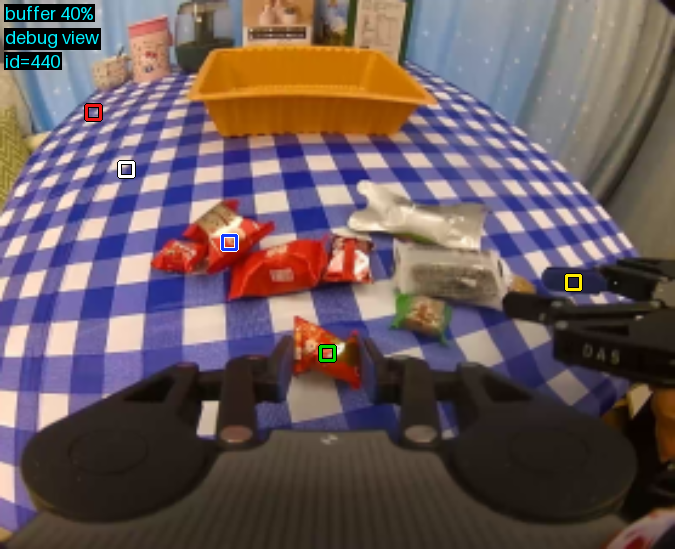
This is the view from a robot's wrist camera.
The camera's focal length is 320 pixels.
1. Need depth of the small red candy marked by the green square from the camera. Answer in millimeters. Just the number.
160
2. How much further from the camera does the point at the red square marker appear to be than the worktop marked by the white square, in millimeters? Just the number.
105
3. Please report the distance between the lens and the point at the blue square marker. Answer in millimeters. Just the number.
190
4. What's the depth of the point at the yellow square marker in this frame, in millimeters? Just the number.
183
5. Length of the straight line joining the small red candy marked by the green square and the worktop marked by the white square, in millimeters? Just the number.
294
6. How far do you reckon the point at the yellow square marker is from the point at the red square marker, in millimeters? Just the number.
701
